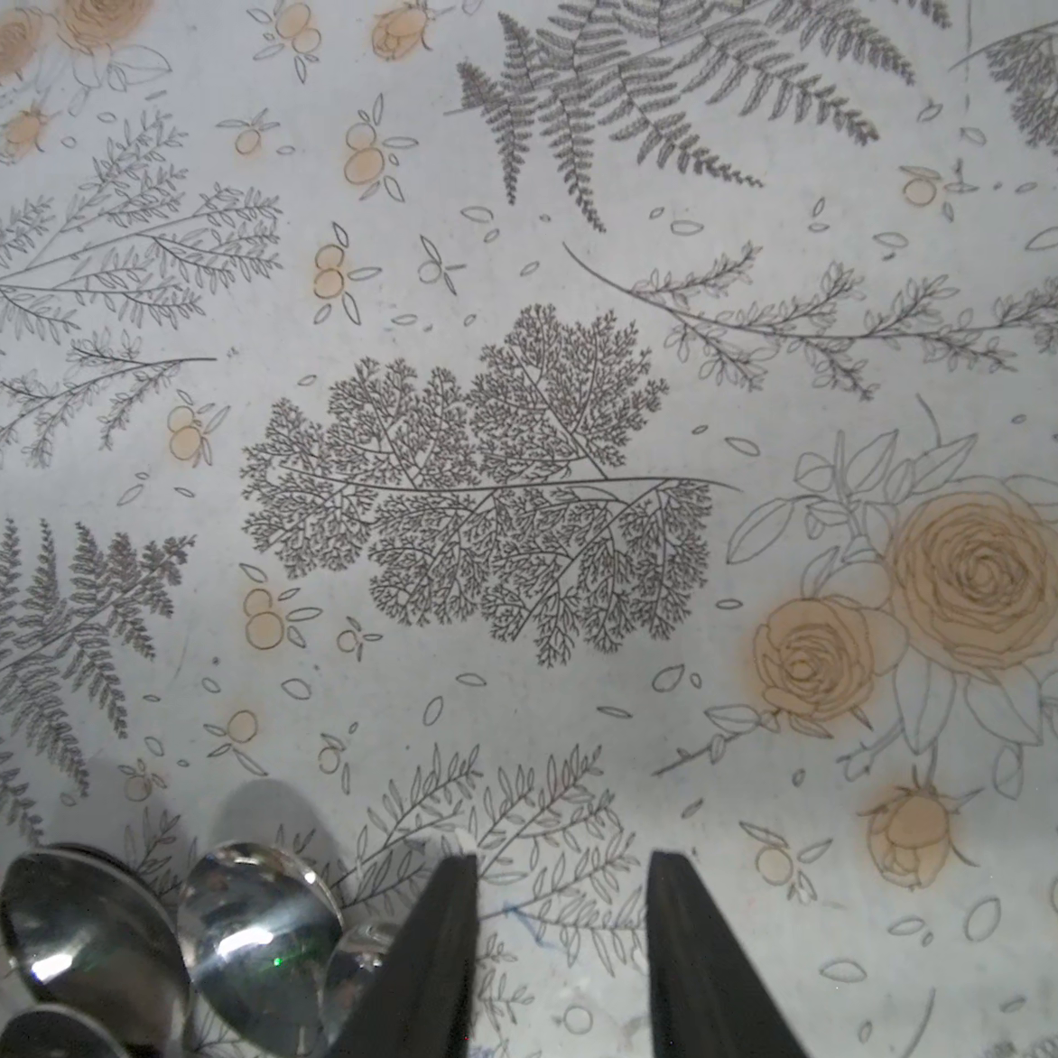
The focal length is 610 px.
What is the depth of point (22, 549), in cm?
18.1
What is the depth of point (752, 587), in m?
0.145
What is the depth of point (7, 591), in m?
0.180
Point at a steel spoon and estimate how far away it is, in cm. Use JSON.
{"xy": [259, 915], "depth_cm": 13.7}
